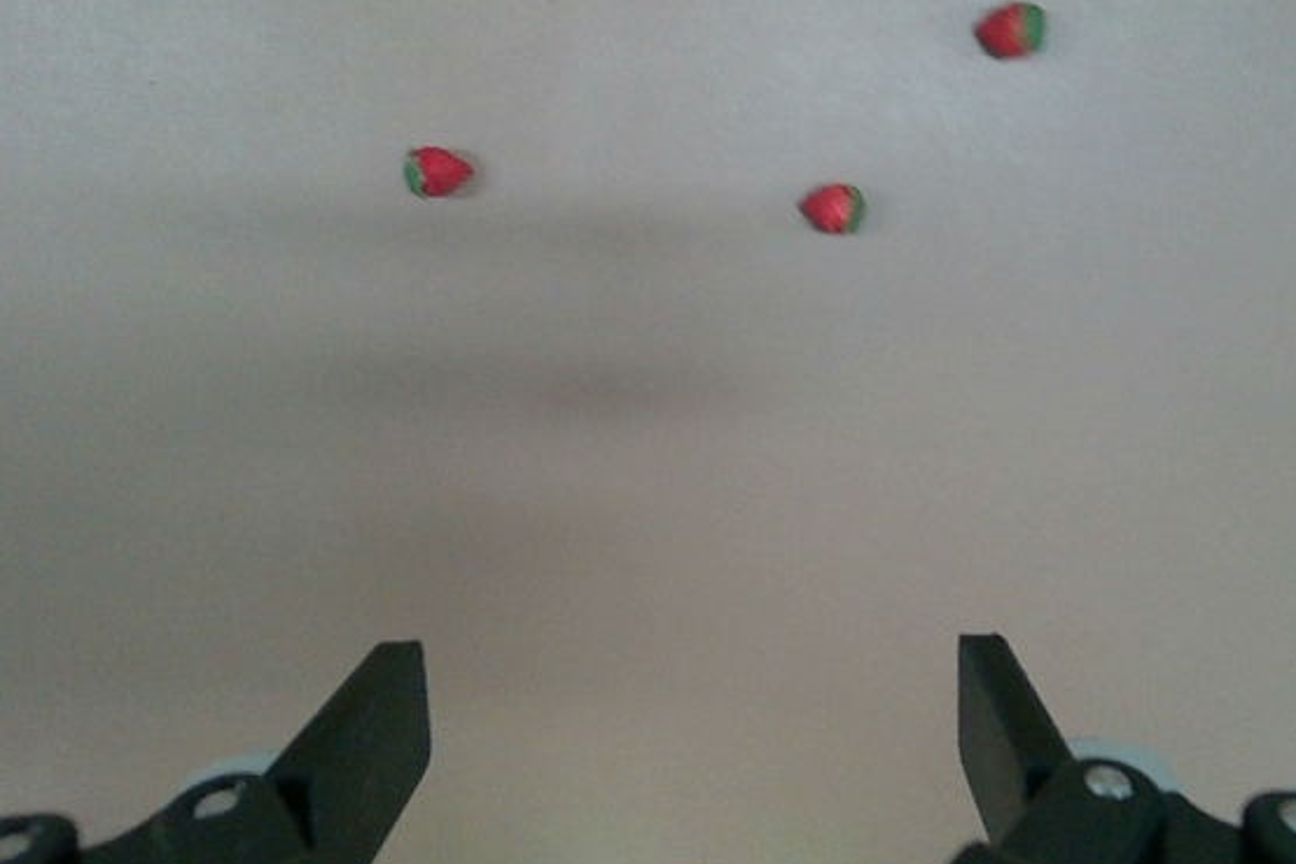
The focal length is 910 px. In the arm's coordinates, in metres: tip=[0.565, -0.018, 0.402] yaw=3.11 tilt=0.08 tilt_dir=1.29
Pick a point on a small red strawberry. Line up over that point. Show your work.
Small red strawberry: pixel (437, 171)
Spot straight below the gripper: (742, 288)
Gap right in the image ≈ -0.175 m
Gap up in the image ≈ 0.074 m
Image right, in the arm's axes = (cos(yaw), sin(yaw)) = (cos(3.11), sin(3.11)) = (-1.000, 0.032)
Image up, in the arm's axes = (-sin(yaw), cos(yaw)) = (-0.032, -1.000)
Move = gap right × image right + gap up × image up = -0.175 × (-1.000, 0.032) + 0.074 × (-0.032, -1.000) = (0.173, -0.080) m
Target = tip + move = (0.565, -0.018) + (0.173, -0.080) = (0.738, -0.098) m
Distance to move = √(0.173² + (-0.080)²) = 0.191 m
Lined up before moving (within 0.02 m)? 0.191 ≥ 0.02, so no
